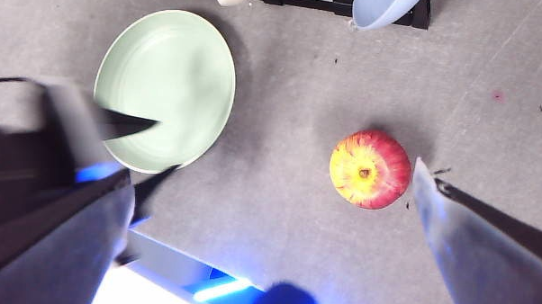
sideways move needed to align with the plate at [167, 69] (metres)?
0.139 metres left
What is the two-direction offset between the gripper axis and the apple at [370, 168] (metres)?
0.081 metres right; 0.109 metres down
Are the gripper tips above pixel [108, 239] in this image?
Yes
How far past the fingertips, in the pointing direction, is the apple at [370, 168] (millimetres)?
About 192 millimetres
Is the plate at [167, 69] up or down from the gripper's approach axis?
Down
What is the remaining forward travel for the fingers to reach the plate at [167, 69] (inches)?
About 15.0 inches
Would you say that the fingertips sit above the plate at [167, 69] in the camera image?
No
